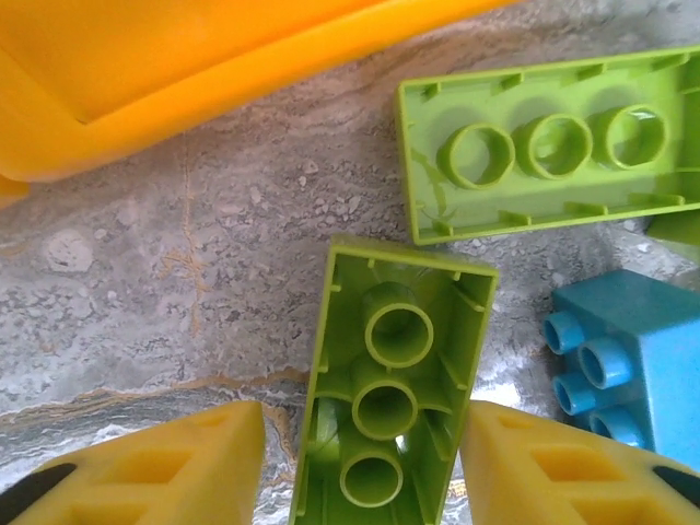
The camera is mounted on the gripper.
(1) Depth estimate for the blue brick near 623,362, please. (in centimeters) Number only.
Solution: 7.8
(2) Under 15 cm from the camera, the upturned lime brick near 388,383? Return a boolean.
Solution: True
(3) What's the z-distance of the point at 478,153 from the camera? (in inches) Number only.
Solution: 3.5
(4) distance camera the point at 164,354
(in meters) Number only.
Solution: 0.103
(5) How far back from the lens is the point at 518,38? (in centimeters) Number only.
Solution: 9.2
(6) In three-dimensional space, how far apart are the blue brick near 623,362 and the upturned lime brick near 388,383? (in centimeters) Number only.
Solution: 4.4
